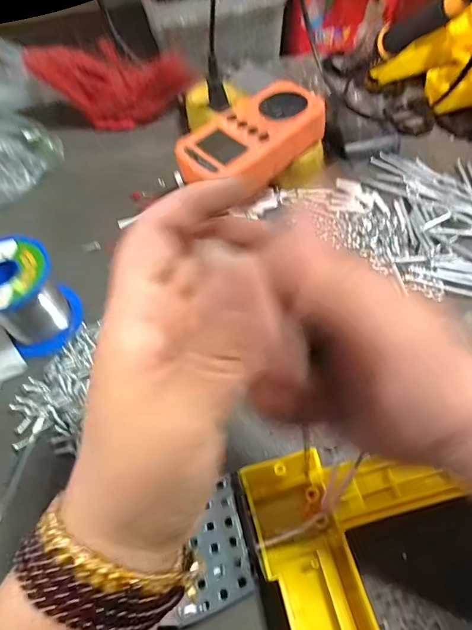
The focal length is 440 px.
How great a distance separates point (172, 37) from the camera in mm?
500

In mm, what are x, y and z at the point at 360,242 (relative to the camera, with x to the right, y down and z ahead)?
(107, -62, 379)

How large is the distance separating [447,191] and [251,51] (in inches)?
11.83

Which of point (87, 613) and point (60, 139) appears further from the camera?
point (60, 139)

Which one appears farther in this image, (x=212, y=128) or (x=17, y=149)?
(x=17, y=149)

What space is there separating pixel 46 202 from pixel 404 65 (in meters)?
0.424

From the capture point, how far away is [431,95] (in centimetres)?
47.8

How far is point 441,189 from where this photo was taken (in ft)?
1.355

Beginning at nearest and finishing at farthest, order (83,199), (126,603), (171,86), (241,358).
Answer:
(241,358), (126,603), (83,199), (171,86)

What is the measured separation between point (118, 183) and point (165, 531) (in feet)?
1.269

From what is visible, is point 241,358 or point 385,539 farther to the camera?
point 385,539

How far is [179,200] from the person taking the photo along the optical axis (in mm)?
166

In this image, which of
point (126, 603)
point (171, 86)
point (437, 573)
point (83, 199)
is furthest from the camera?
point (171, 86)

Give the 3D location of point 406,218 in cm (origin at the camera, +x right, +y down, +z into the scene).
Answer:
(15.2, -8.6, 39.5)

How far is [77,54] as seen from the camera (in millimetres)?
466

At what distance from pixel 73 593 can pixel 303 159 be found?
364 mm

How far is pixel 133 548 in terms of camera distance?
136mm

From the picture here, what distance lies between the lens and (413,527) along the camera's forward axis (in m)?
0.261

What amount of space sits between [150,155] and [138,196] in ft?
0.243

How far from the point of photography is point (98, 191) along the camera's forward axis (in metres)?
0.442

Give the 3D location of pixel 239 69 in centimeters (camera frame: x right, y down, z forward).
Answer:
(0.5, -30.1, 54.4)

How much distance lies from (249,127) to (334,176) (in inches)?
4.11

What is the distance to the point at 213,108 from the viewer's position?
1.482 feet
